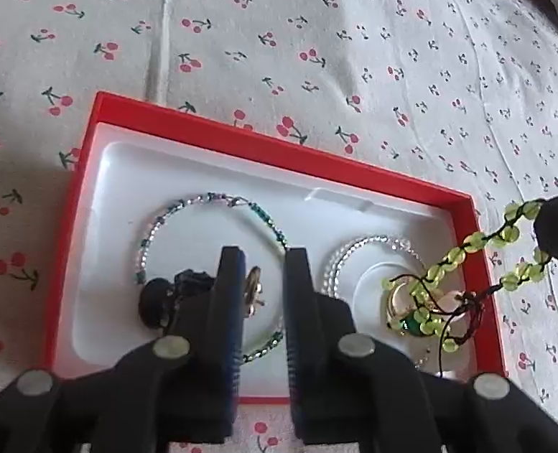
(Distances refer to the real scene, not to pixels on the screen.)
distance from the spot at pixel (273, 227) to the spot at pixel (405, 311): 7 cm
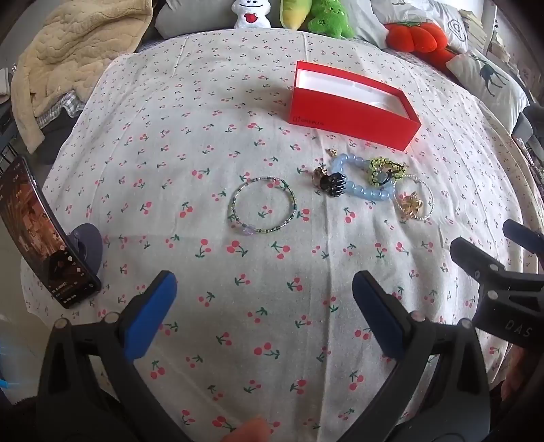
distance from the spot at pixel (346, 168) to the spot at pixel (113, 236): 27 cm
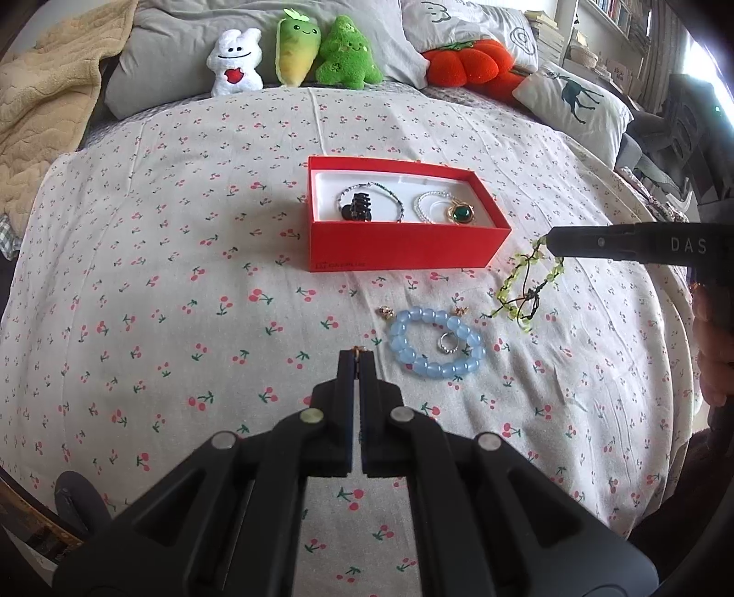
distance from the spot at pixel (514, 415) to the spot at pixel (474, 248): 15 cm
